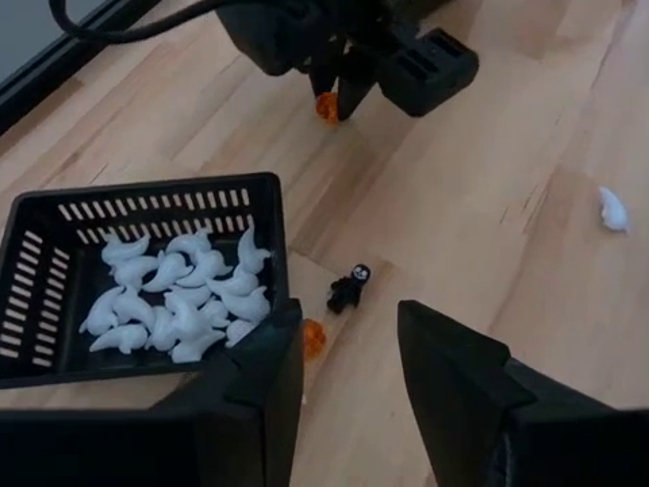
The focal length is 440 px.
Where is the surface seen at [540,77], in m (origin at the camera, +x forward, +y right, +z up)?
(0.376, 0.185, 0.142)

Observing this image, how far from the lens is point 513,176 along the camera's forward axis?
32.7 cm

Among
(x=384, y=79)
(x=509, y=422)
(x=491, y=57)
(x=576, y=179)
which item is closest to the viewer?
(x=509, y=422)

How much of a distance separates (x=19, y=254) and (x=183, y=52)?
0.755 ft

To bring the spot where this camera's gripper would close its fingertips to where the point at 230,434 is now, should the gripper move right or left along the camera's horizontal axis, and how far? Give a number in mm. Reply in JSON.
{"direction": "left", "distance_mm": 18}

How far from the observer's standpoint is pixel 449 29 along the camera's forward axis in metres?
0.40

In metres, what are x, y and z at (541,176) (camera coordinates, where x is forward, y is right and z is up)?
(0.328, 0.162, 0.050)

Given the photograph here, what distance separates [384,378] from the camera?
258 mm

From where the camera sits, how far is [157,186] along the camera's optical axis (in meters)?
0.25

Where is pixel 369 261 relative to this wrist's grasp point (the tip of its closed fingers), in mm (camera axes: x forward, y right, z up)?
(183, 21, 8)

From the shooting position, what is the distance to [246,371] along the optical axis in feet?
0.22

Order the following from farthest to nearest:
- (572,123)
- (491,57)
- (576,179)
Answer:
(491,57)
(572,123)
(576,179)

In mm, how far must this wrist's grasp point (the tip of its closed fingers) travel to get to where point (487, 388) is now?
47

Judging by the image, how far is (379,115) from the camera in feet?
1.16

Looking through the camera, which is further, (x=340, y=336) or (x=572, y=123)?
(x=572, y=123)

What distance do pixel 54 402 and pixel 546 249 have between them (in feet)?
1.06

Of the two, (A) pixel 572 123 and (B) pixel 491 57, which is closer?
(A) pixel 572 123

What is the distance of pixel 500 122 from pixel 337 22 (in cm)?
17.7

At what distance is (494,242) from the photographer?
0.30 meters

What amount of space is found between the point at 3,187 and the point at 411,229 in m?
0.30

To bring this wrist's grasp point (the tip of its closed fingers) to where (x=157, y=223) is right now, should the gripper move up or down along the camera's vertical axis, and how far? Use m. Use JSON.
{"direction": "up", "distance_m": 0.033}

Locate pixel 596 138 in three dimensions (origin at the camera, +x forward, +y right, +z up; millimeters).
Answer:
(346, 215, 83)

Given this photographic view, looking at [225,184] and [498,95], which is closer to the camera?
[225,184]

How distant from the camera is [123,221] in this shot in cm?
27.4

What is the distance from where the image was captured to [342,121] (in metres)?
0.35

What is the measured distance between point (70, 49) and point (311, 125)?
0.21 meters

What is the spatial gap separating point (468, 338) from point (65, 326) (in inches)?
10.25
